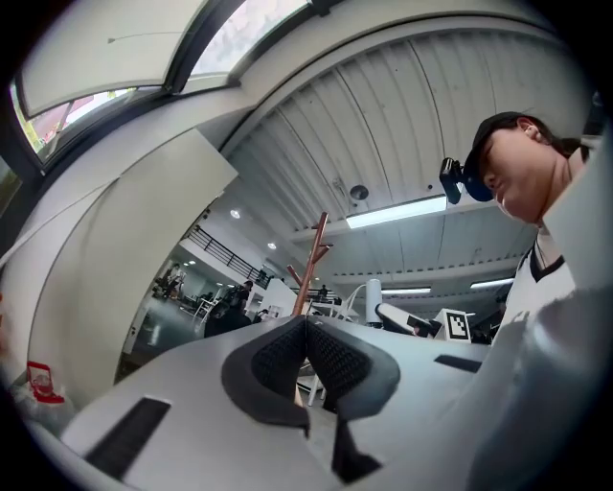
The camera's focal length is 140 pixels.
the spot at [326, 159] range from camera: 5.2 feet
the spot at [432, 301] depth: 12.2 feet
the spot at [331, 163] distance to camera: 5.3 feet
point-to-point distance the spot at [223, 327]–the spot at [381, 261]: 10.1 feet
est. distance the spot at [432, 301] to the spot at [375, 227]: 13.1 feet
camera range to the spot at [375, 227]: 7.4 feet
